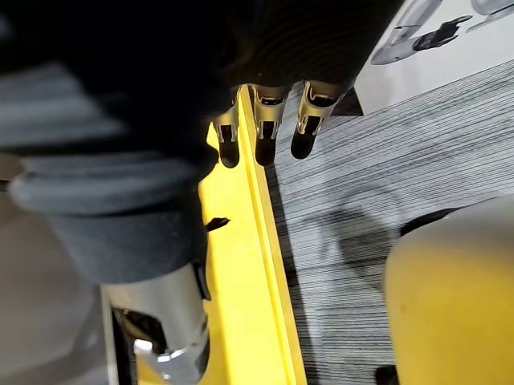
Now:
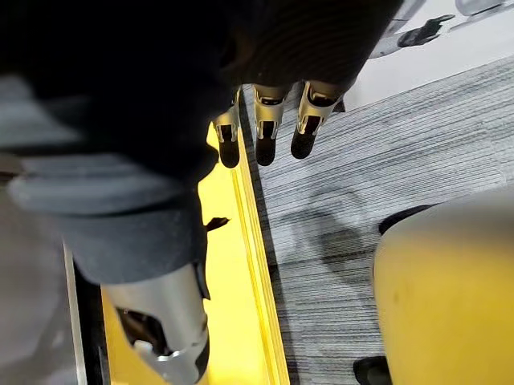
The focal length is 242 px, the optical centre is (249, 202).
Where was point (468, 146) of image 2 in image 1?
[496, 145]
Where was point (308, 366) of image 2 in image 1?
[328, 372]
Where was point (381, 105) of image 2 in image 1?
[400, 107]
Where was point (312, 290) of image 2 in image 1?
[332, 296]
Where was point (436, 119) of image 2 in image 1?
[460, 119]
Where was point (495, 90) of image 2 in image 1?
out of view
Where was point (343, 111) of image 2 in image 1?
[361, 114]
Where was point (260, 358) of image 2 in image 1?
[278, 362]
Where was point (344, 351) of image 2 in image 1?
[366, 358]
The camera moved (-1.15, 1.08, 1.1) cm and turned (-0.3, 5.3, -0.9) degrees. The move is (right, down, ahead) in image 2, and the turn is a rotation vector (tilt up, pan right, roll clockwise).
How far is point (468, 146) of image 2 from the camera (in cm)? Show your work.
Same point in image 1: (496, 145)
Lens distortion: too large to triangulate
Estimated depth ~ 45.3 cm
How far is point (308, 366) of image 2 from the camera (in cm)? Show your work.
Same point in image 1: (328, 372)
Lens distortion: small
Without the rotation = (328, 372) rotated by (0.3, -5.3, 0.9) degrees = (301, 367)
Shift in x = 301 - 308 = -7 px, too small to triangulate
Estimated depth ~ 57.2 cm
